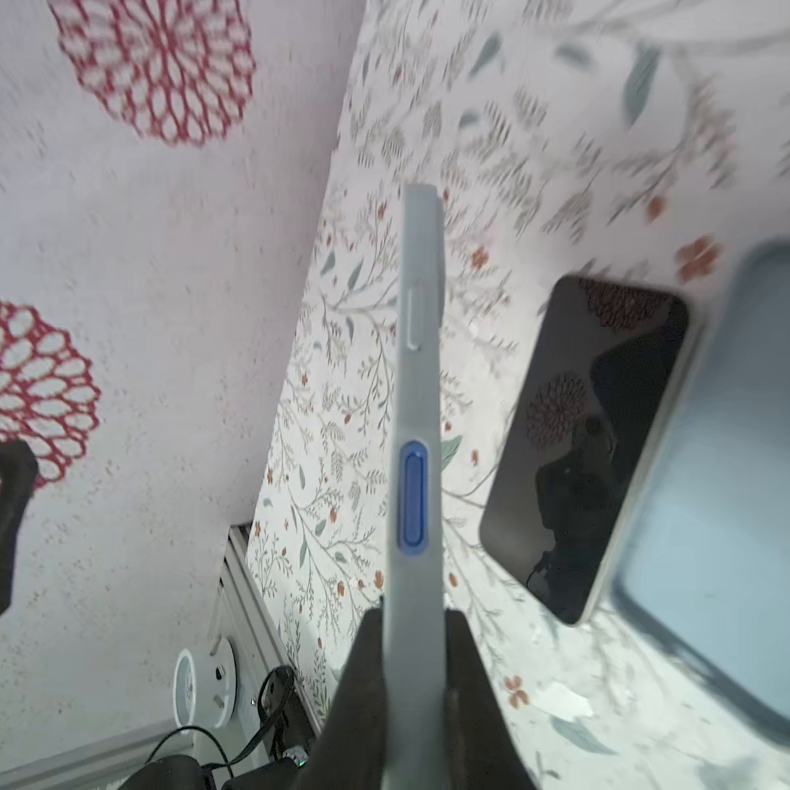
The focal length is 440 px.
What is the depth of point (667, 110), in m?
0.200
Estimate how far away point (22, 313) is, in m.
0.421
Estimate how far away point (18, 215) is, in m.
0.401
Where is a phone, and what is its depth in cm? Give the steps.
Position in the image: (615, 330)
Edge pixels: (527, 588), (629, 286)
Size in the image = √((629 - 527)² + (588 - 286)²) = 319 px
Physical size ≈ 14.4 cm
Distance from the camera = focal length × physical size / size in the image = 440 × 14.4 / 319 = 19.9 cm
